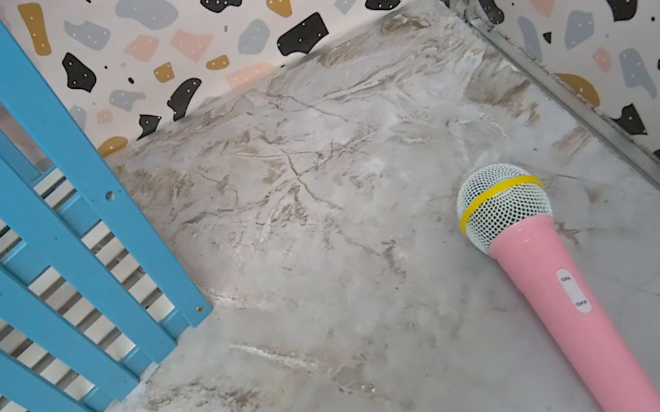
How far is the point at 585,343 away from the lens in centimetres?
27.4

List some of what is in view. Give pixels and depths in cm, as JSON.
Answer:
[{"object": "pink microphone", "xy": [578, 321], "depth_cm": 27.8}]

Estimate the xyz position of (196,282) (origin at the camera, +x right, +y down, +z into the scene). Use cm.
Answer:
(-11.3, 6.0, 38.3)

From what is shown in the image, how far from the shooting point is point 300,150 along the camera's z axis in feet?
1.489

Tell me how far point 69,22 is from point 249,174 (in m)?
0.239

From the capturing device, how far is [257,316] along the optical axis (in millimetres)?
351

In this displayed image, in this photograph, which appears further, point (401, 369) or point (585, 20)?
point (585, 20)

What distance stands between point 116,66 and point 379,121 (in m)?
0.290

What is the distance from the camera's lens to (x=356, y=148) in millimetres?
439

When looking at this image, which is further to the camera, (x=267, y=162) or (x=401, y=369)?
(x=267, y=162)

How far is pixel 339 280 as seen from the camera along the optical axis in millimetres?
358

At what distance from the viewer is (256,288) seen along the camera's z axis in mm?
368

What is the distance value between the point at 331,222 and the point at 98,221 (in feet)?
0.617

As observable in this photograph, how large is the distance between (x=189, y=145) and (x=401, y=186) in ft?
0.758

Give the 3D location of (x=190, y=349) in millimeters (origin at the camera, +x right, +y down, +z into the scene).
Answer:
(-107, 102, 344)

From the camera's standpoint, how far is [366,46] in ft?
1.735

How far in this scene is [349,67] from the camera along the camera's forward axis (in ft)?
1.684

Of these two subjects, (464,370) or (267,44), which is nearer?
(464,370)
